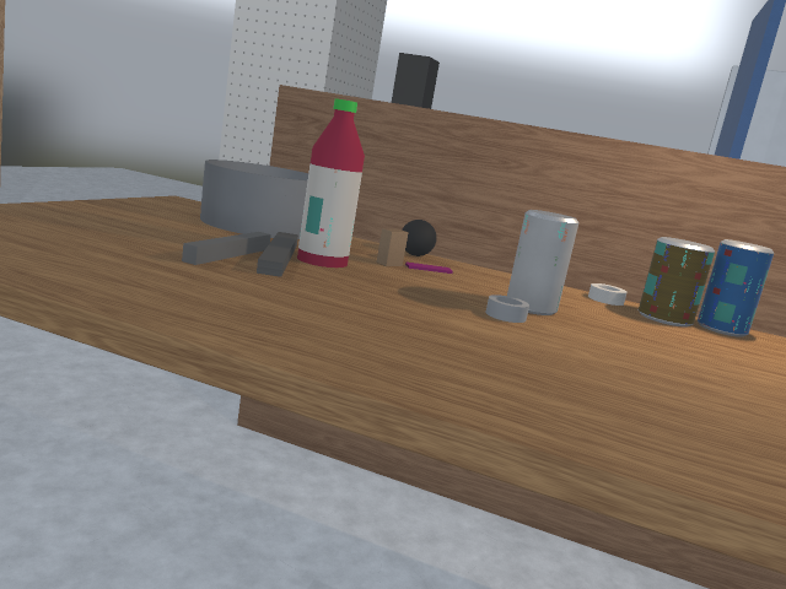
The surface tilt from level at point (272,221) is 89 degrees.
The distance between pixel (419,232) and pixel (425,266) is 8.6 cm.
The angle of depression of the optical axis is 14 degrees.
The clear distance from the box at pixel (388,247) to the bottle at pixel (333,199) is 5.6 cm.
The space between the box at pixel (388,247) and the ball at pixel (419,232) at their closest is 6.9 cm.
